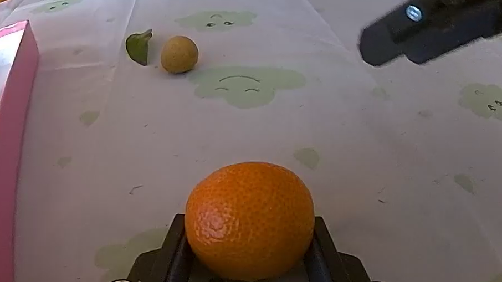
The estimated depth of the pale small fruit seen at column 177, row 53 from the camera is 20.5 cm.
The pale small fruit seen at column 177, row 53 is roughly 2.4 cm across.
